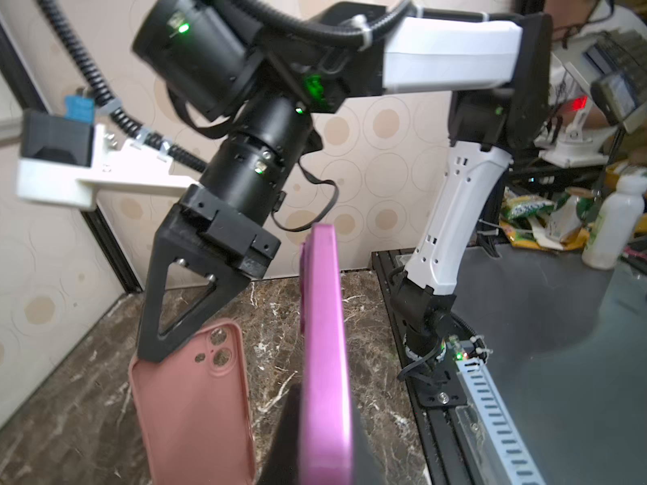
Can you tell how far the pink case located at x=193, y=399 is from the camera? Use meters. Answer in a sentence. Relative to the camera, the pink case located at x=193, y=399 sits at a depth of 0.201 m.
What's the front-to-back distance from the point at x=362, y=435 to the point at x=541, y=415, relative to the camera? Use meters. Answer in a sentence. Taking the point at x=362, y=435 as the reference, the point at x=541, y=415 is farther away by 0.317 m.
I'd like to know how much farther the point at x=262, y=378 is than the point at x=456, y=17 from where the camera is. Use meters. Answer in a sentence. Subtracting the depth of the point at x=456, y=17 from that of the point at x=262, y=378 gives 0.223 m.
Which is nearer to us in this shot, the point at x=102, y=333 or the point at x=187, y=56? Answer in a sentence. Of the point at x=102, y=333 and the point at x=187, y=56, the shallower in depth is the point at x=187, y=56.
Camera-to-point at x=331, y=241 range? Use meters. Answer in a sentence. The range from the camera to the point at x=331, y=241 is 0.079 m.
